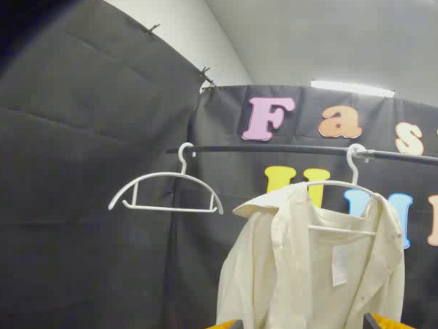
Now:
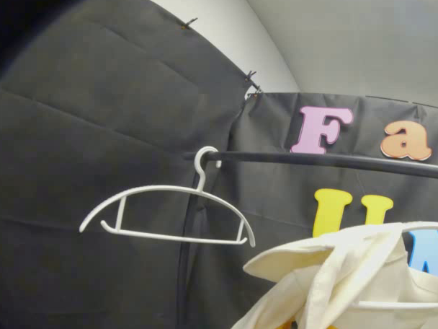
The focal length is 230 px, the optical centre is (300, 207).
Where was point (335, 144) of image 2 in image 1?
[280, 129]
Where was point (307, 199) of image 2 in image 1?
[259, 176]
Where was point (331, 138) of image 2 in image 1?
[276, 124]
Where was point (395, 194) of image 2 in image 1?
[331, 167]
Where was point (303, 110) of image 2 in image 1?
[252, 100]
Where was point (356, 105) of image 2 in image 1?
[298, 94]
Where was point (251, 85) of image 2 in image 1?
[205, 80]
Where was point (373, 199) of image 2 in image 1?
[313, 172]
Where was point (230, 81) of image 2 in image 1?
[188, 78]
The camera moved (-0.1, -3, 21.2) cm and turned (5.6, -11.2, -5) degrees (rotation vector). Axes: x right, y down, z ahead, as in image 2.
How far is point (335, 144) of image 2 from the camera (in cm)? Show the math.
Match in image 1: (280, 129)
Lens distortion: too large to triangulate
Estimated depth ≈ 106.5 cm
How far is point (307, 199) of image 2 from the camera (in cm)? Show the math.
Match in image 1: (259, 176)
Lens distortion: too large to triangulate
Estimated depth ≈ 99.8 cm
